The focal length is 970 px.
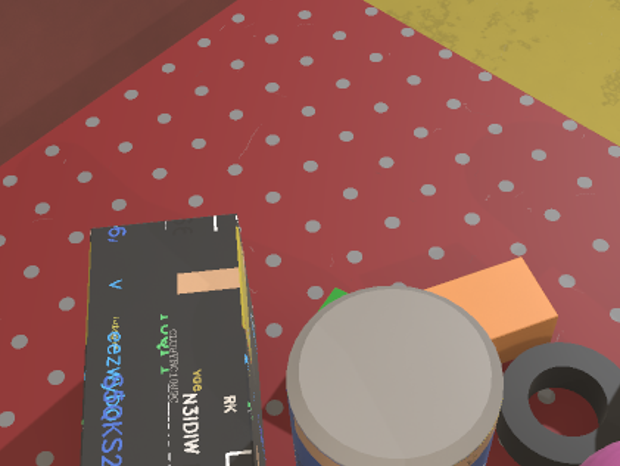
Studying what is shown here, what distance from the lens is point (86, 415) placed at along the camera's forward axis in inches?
12.93

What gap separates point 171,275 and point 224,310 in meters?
0.03

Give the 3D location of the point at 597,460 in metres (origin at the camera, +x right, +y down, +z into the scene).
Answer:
(0.103, 0.081, 0.346)

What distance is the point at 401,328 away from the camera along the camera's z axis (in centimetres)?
30.1

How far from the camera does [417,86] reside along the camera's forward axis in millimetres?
535

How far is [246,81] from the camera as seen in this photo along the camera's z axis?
0.54 metres

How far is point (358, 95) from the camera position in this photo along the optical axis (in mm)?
533

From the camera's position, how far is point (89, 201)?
495 millimetres

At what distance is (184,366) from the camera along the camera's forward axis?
33.8cm

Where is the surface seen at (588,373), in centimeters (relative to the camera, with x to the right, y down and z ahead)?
(11.6, 5.9, 40.3)

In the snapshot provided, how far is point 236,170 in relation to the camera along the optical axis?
0.50 m

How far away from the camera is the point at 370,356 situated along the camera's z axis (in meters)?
0.29

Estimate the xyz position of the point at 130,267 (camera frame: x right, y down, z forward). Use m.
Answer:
(-0.068, 0.013, 0.365)
